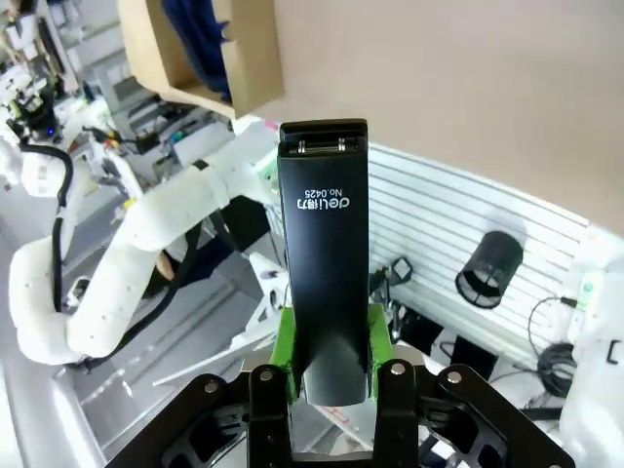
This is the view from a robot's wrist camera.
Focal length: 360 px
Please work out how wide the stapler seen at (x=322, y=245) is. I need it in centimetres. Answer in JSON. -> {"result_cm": 2.6}
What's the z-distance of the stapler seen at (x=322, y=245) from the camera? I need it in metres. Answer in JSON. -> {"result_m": 0.113}
